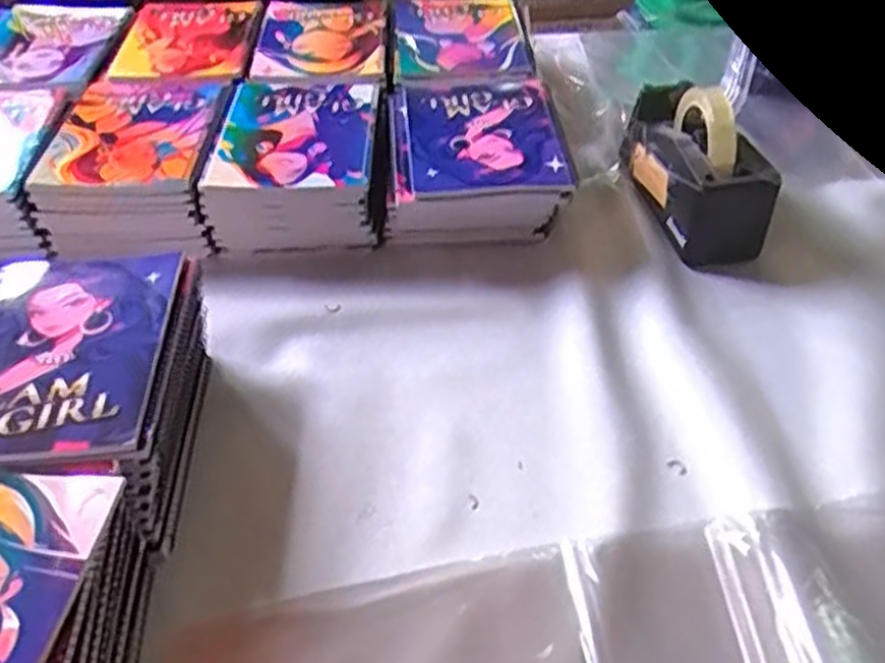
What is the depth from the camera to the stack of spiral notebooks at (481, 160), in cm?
82.4
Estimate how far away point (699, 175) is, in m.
0.754
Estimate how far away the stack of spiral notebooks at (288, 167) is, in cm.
84.0
